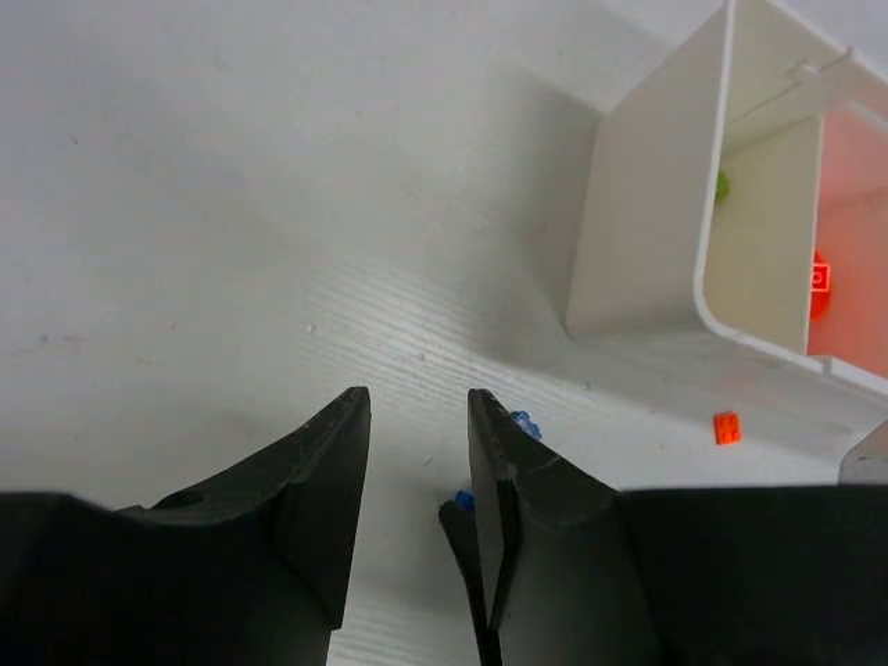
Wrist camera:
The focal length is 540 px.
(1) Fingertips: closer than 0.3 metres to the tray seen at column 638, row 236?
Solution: yep
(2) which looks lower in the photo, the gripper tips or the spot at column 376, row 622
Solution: the spot at column 376, row 622
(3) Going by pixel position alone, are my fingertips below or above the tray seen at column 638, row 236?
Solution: below
